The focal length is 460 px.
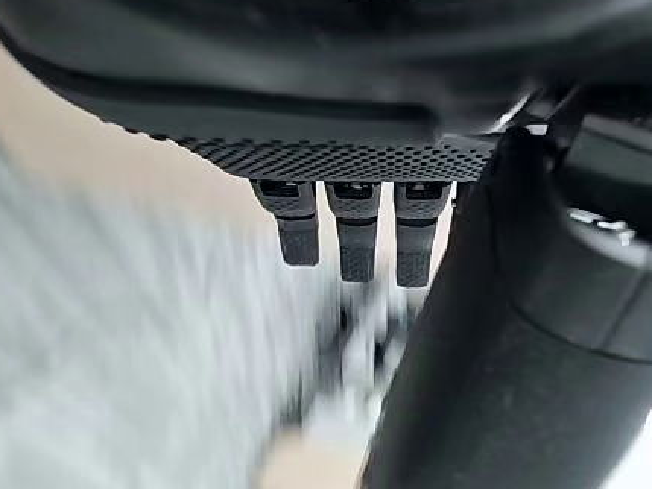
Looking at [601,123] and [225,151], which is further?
[225,151]

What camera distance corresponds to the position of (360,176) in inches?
4.12

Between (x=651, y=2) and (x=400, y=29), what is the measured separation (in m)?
0.024

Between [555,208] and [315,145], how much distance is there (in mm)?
43

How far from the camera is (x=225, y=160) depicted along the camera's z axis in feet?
0.340

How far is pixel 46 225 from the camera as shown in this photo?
3.100ft

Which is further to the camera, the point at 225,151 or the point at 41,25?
the point at 225,151

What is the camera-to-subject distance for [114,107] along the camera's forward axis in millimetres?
67

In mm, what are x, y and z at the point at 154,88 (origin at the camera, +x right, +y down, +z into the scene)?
(-21, -19, 63)

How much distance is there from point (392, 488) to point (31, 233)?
1.008 metres

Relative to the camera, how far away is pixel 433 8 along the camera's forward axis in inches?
1.81

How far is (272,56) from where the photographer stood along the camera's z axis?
53 millimetres

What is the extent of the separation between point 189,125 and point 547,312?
54 mm

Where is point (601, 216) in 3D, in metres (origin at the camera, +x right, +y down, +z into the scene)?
(0.031, -0.003, 0.048)

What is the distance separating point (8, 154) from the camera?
33.86 inches

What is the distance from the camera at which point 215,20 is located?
0.051 m

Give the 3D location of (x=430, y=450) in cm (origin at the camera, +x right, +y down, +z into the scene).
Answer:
(1.5, 3.0, 6.5)

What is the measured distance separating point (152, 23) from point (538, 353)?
0.184 feet

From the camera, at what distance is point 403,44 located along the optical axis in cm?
4.9

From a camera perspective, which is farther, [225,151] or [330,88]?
[225,151]
